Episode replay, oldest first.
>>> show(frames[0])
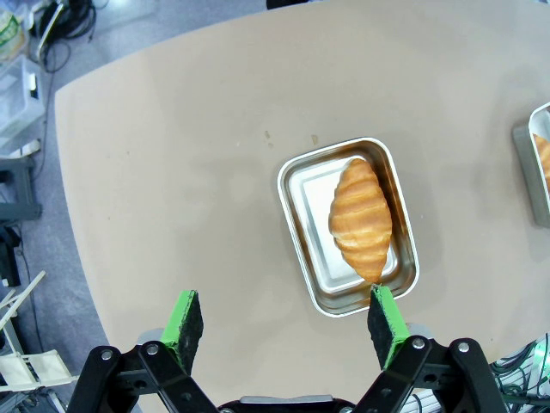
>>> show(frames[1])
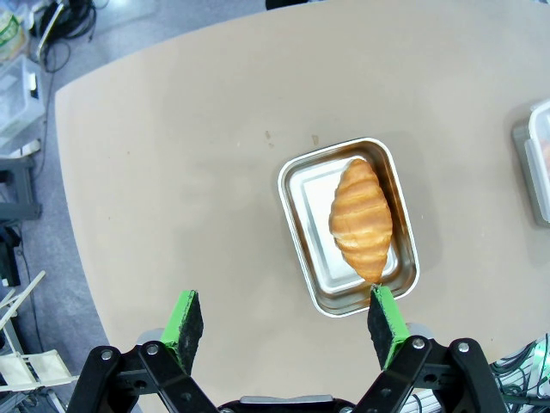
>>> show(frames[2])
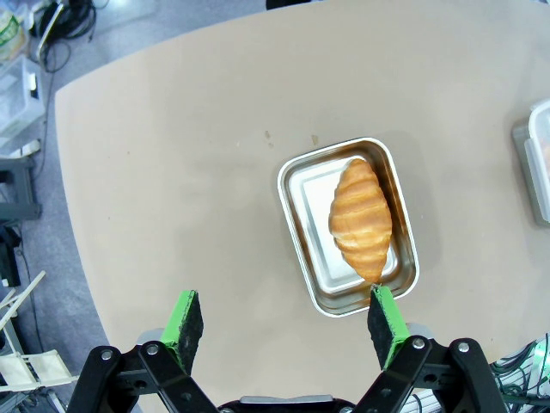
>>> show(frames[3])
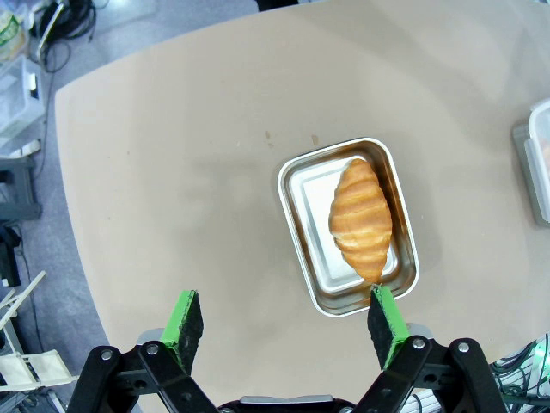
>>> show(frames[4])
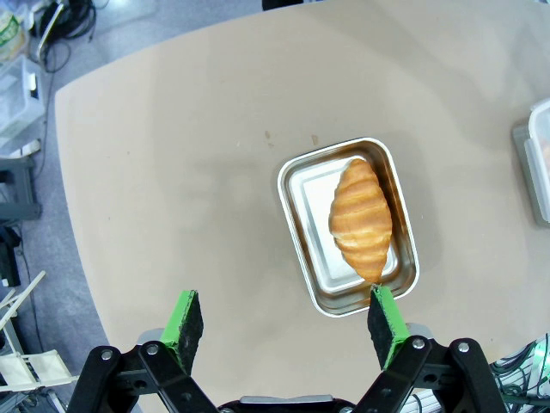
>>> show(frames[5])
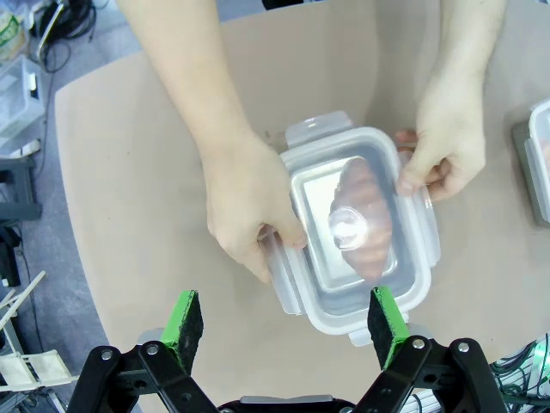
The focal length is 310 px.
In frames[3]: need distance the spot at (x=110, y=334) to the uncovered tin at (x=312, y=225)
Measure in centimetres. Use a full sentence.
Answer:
In the real scene, the spot at (x=110, y=334) and the uncovered tin at (x=312, y=225) are separated by 35.0 centimeters, point to point.
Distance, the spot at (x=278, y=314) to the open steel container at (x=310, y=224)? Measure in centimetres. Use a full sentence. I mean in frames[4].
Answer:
The straight-line distance between the spot at (x=278, y=314) and the open steel container at (x=310, y=224) is 12.8 centimeters.
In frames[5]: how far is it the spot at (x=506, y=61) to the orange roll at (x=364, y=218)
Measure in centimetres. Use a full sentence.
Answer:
From the spot at (x=506, y=61) to the orange roll at (x=364, y=218) it is 34.5 centimeters.
